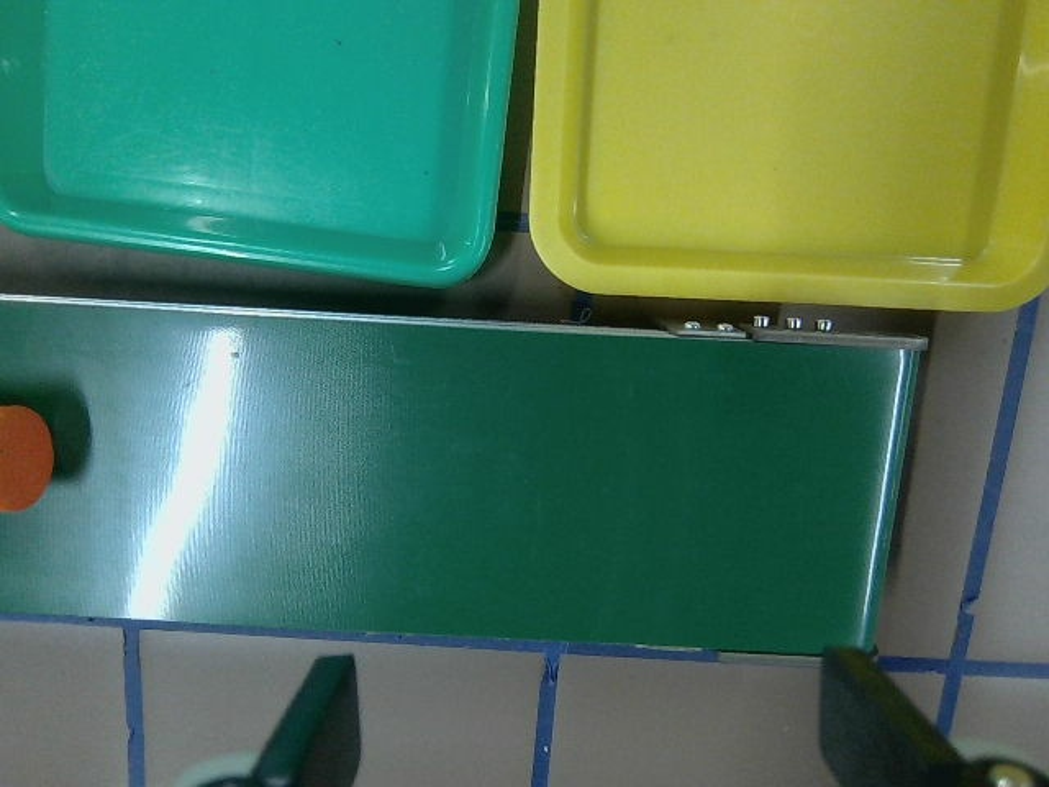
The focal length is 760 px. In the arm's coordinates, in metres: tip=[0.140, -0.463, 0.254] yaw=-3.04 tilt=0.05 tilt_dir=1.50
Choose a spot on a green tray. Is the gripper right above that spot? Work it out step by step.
Green tray: at (312, 135)
Going straight down, the gripper lands at: (559, 461)
Gap right in the image ≈ -0.122 m
Gap up in the image ≈ 0.156 m
Image right, in the arm's axes = (cos(yaw), sin(yaw)) = (cos(-3.04), sin(-3.04)) = (-0.995, -0.101)
Image up, in the arm's axes = (-sin(yaw), cos(yaw)) = (0.101, -0.995)
Move = gap right * image right + gap up * image up = -0.122 * (-0.995, -0.101) + 0.156 * (0.101, -0.995) = (0.137, -0.143) m
Goal = tip + move = (0.140, -0.463) + (0.137, -0.143) = (0.277, -0.606) m
Length of the move = sqrt(0.137^2 + (-0.143)^2) = 0.198 m
Lined up (within 0.02 m)? 0.198 >= 0.02, so no
